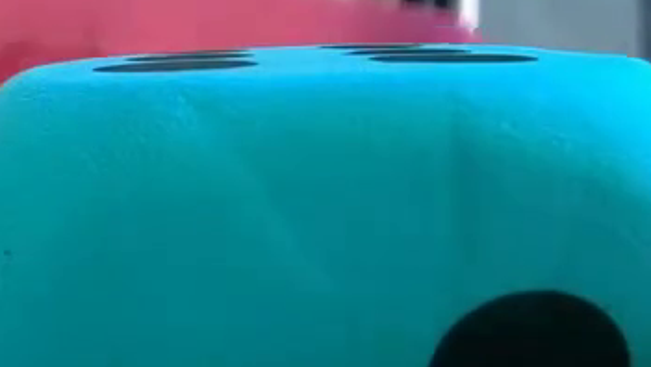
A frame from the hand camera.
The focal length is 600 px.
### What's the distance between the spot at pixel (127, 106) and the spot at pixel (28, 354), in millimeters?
23 millimeters

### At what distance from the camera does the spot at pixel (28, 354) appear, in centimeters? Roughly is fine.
5 centimeters

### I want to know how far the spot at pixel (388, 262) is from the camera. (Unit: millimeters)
52 millimeters

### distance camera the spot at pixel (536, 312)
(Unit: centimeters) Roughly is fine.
5 centimeters

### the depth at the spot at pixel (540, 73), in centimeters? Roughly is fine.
6 centimeters

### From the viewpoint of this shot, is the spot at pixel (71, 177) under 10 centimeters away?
yes

